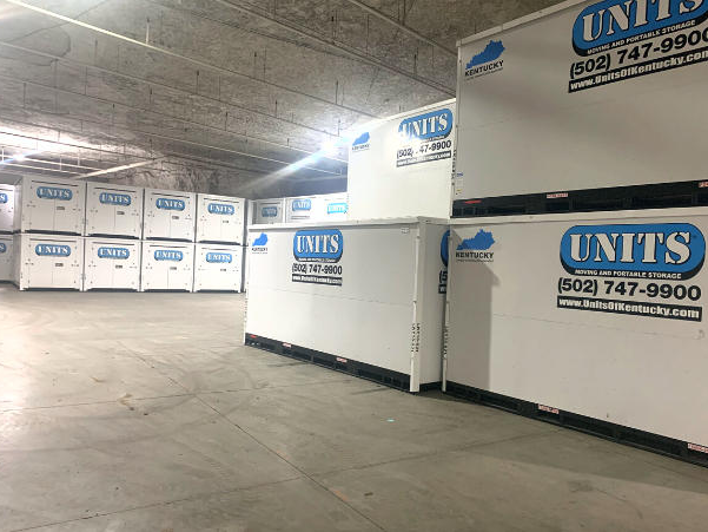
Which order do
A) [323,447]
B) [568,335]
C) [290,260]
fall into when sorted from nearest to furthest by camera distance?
[323,447], [568,335], [290,260]

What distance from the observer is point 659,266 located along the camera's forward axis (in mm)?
3665

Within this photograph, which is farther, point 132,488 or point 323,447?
point 323,447

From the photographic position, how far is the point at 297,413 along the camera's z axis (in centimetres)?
425

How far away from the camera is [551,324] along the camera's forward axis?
4274 millimetres

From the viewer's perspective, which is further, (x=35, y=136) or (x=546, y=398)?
(x=35, y=136)

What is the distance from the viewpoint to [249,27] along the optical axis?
825 cm

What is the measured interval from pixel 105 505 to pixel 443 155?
15.4ft

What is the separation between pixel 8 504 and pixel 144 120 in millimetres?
13386

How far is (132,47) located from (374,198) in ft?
19.1

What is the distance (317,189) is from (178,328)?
44.9 ft

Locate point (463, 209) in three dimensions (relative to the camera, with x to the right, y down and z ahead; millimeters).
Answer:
(1091, -563, 5064)

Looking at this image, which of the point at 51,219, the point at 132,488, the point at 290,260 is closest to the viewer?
the point at 132,488

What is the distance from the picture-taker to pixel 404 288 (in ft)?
16.9

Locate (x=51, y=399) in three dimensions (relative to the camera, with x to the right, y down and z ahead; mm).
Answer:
(-2569, 1130, 4352)

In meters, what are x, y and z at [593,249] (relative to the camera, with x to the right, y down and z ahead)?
(1.89, -0.13, 4.01)

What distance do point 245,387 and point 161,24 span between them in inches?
246

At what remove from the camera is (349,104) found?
11986mm

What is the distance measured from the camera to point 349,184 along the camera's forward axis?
720 centimetres

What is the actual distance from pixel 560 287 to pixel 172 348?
5002 mm

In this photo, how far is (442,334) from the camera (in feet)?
17.1

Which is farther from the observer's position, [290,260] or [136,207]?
[136,207]

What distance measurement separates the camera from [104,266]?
15.0m
